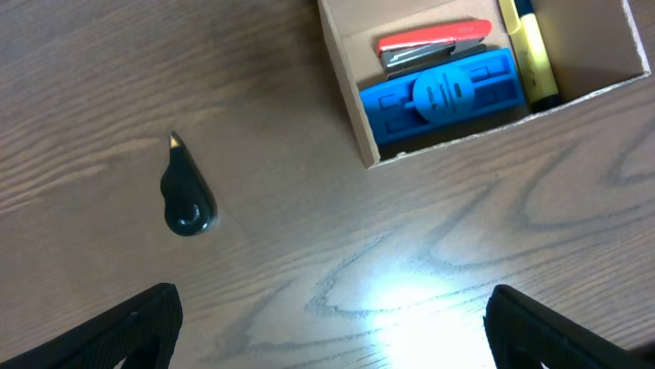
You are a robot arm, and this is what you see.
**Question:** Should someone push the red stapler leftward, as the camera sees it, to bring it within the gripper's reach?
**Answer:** yes

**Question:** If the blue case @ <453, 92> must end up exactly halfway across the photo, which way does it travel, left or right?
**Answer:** left

